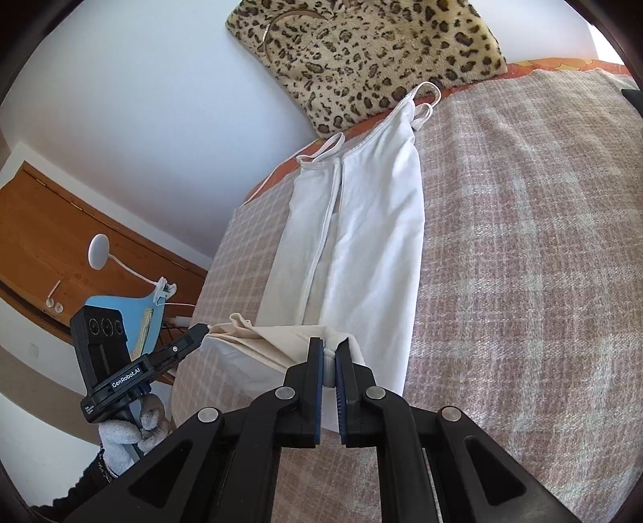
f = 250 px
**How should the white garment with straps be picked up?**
Pinch the fabric gently and lift slowly so the thin straps don't snag or tangle.

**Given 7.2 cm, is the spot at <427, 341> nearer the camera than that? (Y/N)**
N

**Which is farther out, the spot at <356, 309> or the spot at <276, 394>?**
the spot at <356, 309>

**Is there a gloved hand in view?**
Yes, a hand in a grey glove is on the left side.

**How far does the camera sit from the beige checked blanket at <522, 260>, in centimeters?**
11.7 cm

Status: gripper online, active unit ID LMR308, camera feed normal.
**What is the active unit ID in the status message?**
The active unit ID is LMR308.

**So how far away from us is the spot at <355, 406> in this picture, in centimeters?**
7.6 cm

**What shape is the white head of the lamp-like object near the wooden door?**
It is round, like a disc.

